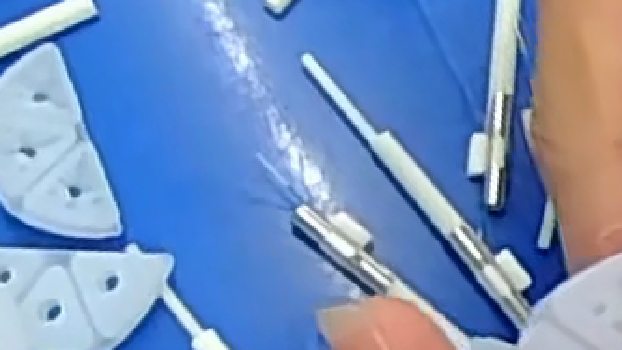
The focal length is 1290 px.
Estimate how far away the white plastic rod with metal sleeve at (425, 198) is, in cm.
25.4
